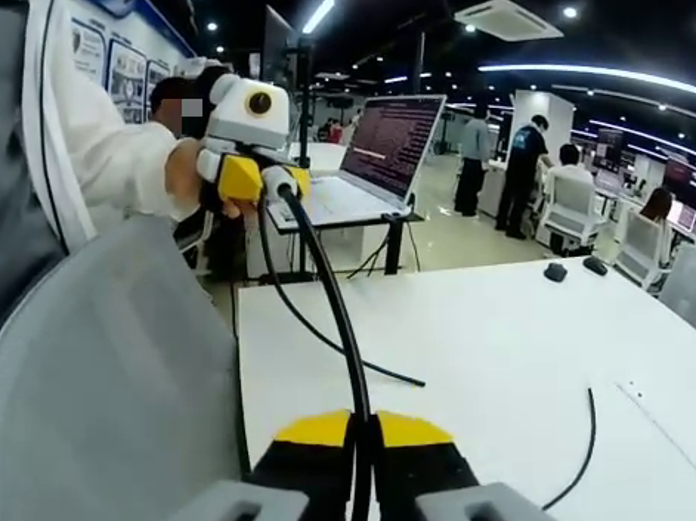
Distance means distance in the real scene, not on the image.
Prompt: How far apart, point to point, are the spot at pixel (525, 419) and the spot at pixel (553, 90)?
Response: ~6.752 meters.

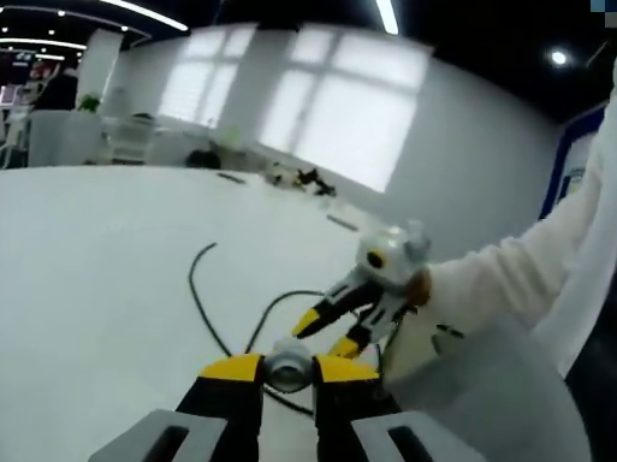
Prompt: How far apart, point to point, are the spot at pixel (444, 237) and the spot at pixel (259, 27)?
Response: ~3.369 meters.

